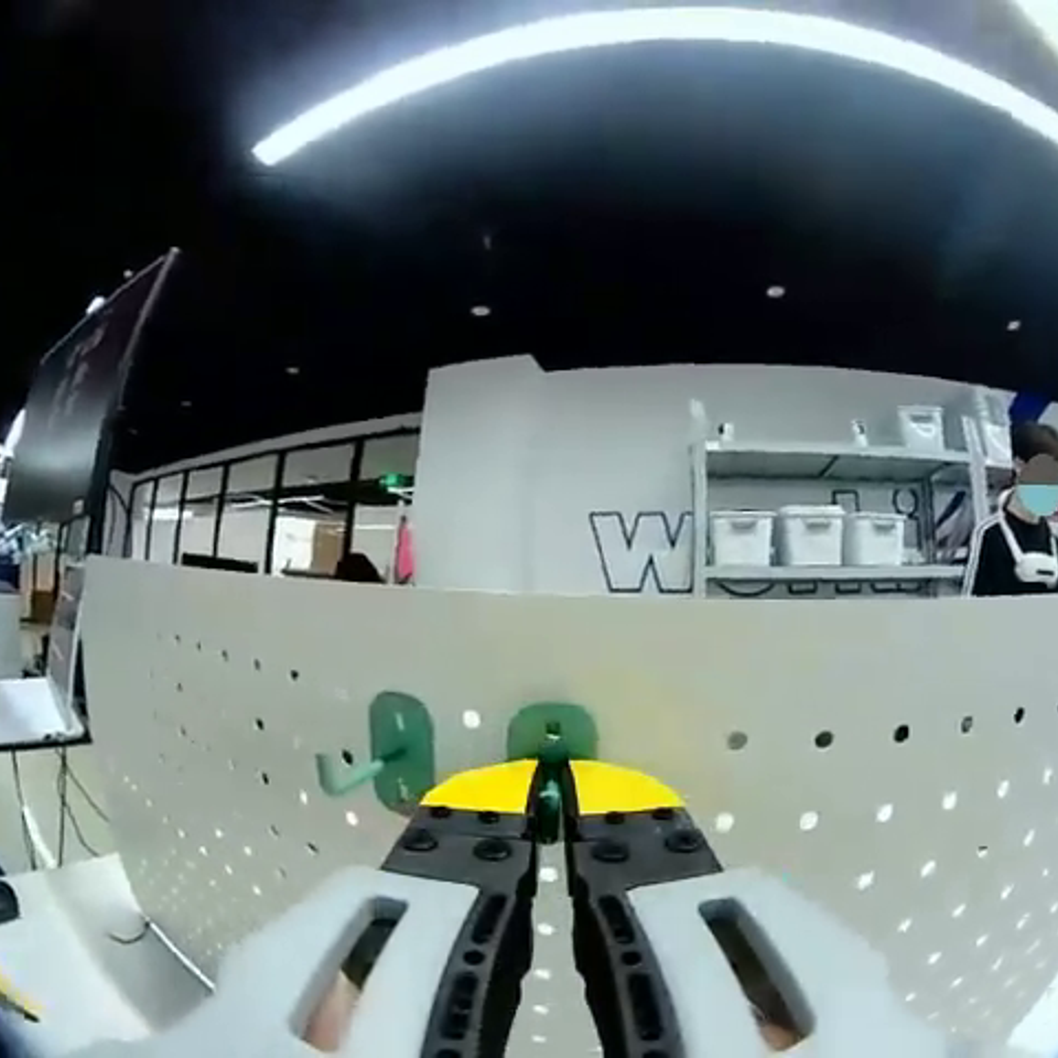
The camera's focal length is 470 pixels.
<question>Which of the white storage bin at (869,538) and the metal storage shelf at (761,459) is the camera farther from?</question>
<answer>The metal storage shelf.</answer>
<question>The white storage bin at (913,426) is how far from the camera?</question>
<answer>1729 millimeters.</answer>
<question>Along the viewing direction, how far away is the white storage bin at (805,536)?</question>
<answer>1783 millimeters.</answer>
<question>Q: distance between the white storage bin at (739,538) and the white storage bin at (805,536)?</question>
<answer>302 millimeters.</answer>
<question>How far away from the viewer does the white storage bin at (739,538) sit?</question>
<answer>1873 millimeters.</answer>
